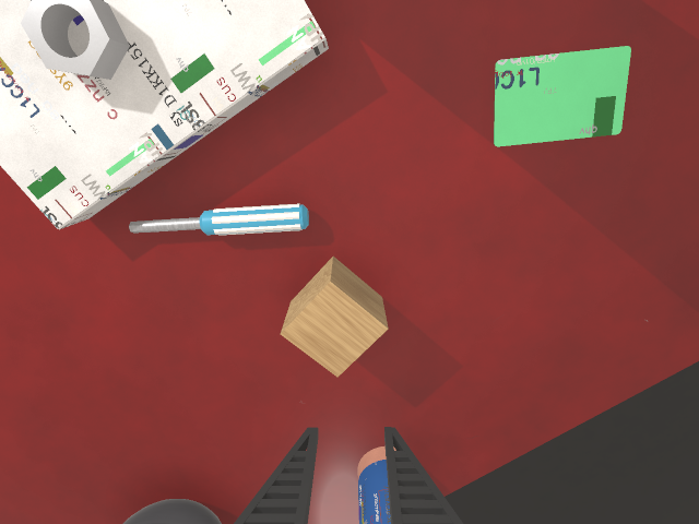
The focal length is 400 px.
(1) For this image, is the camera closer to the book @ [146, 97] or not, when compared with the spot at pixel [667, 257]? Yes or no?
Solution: yes
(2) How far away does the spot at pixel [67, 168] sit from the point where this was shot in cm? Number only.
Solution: 24.5
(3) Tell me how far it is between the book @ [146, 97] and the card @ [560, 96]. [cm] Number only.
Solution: 26.0
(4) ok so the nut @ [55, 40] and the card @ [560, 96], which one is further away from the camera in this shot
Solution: card
